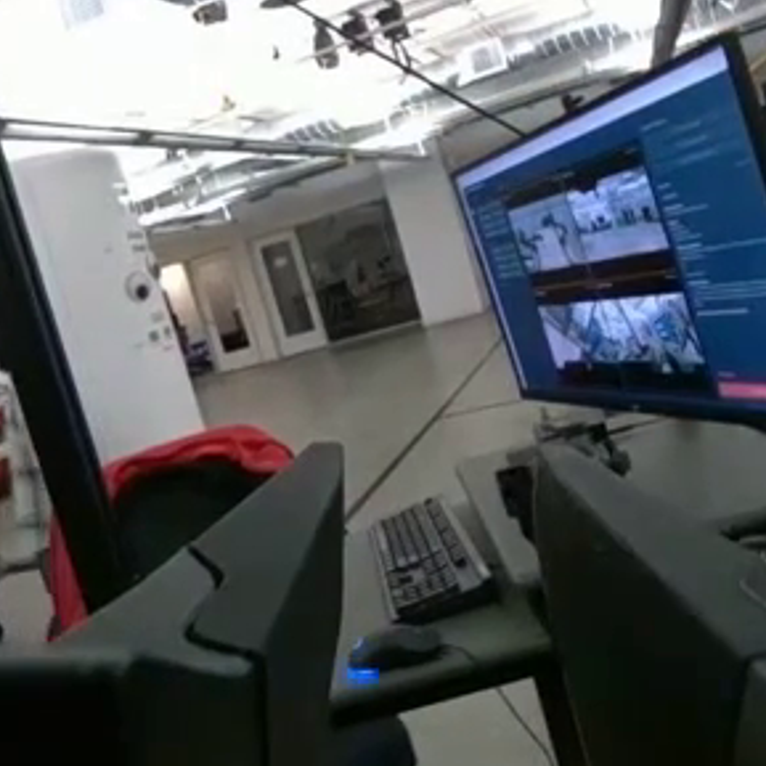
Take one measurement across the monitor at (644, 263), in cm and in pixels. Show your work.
Real size ≈ 41.6 cm
Edges: (597, 101), (689, 414)
Apparent size = sqrt((689 - 597)^2 + (414 - 101)^2) = 326 px
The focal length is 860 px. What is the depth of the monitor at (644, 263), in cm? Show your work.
Distance = focal length * real size / apparent size = 860 * 41.6 / 326 = 109.7 cm
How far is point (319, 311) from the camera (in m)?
5.992
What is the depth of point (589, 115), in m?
1.095
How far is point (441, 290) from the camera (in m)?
6.019
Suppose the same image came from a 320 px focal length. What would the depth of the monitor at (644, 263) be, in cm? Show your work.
Distance = focal length * real size / apparent size = 320 * 41.6 / 326 = 40.8 cm
